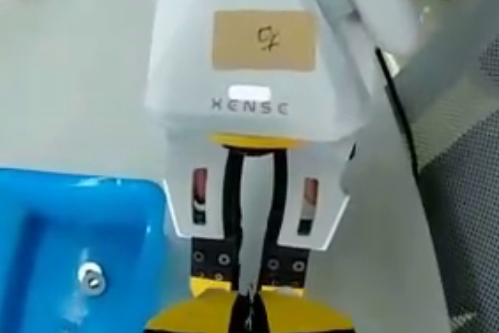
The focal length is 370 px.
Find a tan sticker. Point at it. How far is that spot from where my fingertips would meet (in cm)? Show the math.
Where the fingertips would meet: pixel (257, 300), depth: about 11.6 cm
Tan sticker: pixel (252, 38), depth: about 9.0 cm
Ahead = object depth - fingertip depth = 9.0 - 11.6 = -2.6 cm
Right of the fingertips: about -0.2 cm
Down from the fingertips: about -8.0 cm
Straight-line distance = sqrt(ahead^2 + right^2 + down^2) = sqrt((-2.6)^2 + (-0.2)^2 + (-8.0)^2) = 8.4 cm
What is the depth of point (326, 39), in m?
0.092
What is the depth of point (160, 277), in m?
0.218
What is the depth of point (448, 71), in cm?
30.6
